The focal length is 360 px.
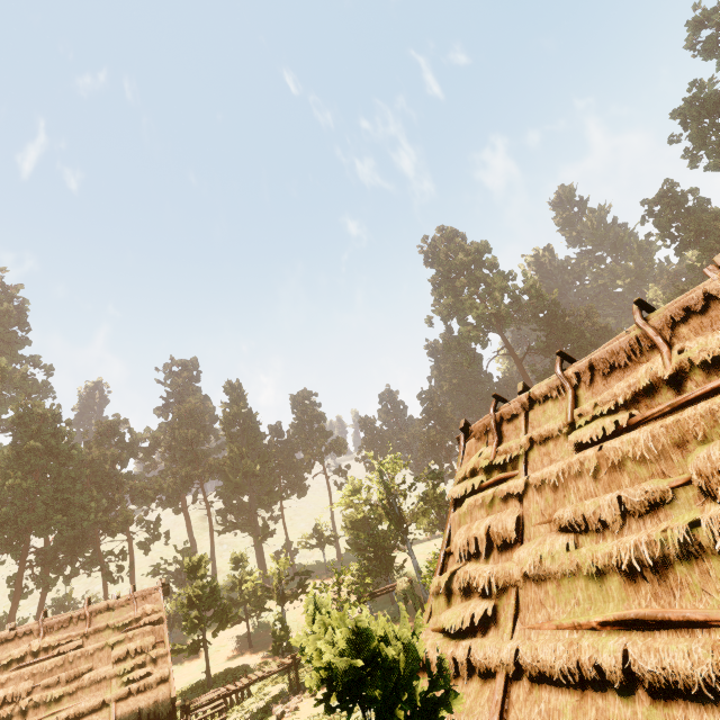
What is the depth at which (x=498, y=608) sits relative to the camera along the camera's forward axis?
18.1ft

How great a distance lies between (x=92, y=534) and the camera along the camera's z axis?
42.4 metres

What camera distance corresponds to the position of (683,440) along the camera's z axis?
14.9ft

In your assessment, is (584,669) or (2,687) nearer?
(584,669)

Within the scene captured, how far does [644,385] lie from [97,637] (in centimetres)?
2383

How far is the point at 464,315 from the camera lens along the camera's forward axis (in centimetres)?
6444

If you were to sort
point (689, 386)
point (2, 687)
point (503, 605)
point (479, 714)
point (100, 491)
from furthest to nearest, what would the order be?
point (100, 491) → point (2, 687) → point (503, 605) → point (689, 386) → point (479, 714)

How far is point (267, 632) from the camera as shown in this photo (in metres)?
38.5

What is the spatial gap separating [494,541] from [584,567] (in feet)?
6.00

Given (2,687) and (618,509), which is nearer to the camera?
(618,509)

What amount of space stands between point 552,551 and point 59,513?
49.5m

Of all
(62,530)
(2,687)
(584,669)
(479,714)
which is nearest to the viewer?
(584,669)

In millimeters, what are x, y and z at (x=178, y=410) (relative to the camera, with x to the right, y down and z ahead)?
(-29319, 8079, 58094)

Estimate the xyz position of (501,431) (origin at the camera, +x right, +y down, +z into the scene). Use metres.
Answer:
(3.34, 1.69, 8.52)

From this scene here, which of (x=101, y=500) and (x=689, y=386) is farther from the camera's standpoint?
(x=101, y=500)

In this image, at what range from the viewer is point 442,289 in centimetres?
6500

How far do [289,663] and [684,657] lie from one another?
22.5 meters

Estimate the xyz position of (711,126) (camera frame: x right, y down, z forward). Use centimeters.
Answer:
(4407, -2926, 4512)

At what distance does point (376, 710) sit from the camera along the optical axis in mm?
3182

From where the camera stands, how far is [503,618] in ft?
17.4

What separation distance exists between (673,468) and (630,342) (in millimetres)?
2667

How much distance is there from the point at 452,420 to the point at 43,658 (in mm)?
55861

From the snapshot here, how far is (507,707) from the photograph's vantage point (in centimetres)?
441
